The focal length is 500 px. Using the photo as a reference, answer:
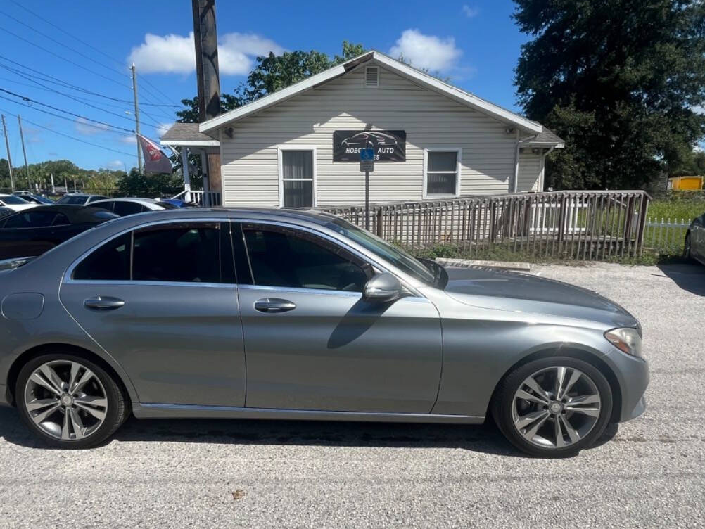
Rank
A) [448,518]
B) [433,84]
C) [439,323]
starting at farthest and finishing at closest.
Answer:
1. [433,84]
2. [439,323]
3. [448,518]

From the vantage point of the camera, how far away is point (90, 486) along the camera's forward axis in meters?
2.80

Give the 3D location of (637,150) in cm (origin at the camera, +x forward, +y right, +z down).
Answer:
(2890, 1597, -637)

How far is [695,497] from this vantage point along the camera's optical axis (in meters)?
2.77

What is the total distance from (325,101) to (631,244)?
799cm

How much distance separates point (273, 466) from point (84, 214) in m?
8.37

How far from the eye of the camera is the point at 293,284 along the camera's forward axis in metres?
3.16

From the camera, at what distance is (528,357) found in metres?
3.05

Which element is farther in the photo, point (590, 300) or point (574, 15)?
point (574, 15)

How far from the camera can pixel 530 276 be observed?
4.13m

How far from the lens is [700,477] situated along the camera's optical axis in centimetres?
296

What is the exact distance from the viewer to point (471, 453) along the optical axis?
3.20m

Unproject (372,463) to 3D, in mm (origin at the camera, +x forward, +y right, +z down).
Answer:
(3079, 124, 1250)

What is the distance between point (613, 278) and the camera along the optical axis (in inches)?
361

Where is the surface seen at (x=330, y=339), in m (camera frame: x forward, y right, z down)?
(3.03, -0.14, 0.46)

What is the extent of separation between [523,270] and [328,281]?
7.24 m

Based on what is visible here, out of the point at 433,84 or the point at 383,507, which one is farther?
the point at 433,84

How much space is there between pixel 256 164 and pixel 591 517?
11991 millimetres

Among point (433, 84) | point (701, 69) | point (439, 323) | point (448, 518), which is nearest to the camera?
point (448, 518)

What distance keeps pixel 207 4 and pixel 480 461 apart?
638 inches

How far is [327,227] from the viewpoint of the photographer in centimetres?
334

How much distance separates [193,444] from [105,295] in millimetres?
1144
